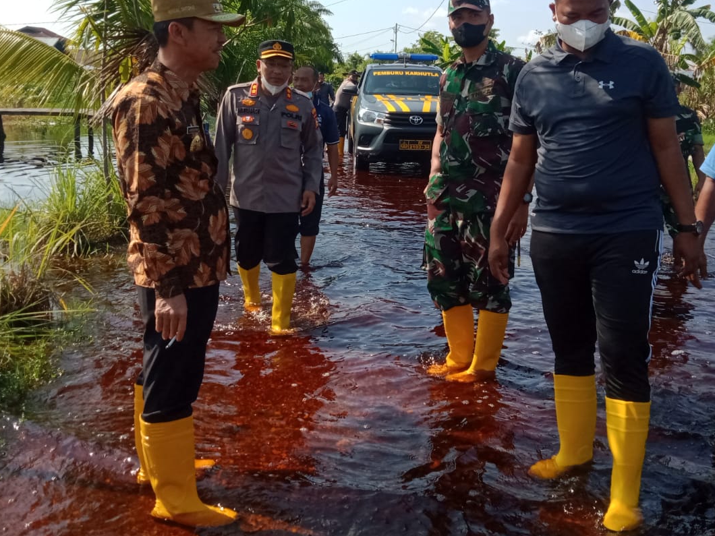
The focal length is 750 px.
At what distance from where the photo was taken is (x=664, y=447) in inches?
147

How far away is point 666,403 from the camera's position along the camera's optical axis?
13.9 feet

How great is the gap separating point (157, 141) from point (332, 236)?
20.7 feet

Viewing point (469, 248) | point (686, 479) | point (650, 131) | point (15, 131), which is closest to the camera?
point (650, 131)

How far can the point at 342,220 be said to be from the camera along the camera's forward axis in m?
9.99

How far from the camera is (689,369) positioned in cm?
476

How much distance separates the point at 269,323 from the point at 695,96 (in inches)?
1112

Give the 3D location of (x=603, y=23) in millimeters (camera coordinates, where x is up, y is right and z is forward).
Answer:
(935, 939, 2825)

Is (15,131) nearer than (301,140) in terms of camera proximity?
No

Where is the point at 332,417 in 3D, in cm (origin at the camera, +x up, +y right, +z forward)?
(-80, -13, 411)

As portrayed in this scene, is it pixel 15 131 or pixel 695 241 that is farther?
pixel 15 131

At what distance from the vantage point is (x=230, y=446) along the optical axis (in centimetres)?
374

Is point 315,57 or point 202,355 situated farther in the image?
point 315,57

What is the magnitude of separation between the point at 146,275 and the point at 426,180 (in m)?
11.9

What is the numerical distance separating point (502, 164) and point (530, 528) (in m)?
2.03

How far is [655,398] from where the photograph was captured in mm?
4306

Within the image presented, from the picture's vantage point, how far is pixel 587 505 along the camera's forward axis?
10.4 ft

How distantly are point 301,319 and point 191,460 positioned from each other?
2812 millimetres

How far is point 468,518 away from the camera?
10.2ft

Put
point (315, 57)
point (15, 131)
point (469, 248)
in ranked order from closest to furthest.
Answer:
point (469, 248)
point (15, 131)
point (315, 57)

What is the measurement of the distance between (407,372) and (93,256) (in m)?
4.18

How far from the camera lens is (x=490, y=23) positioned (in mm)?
4066

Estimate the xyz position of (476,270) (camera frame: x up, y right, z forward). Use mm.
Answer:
(-14, 683, 4319)
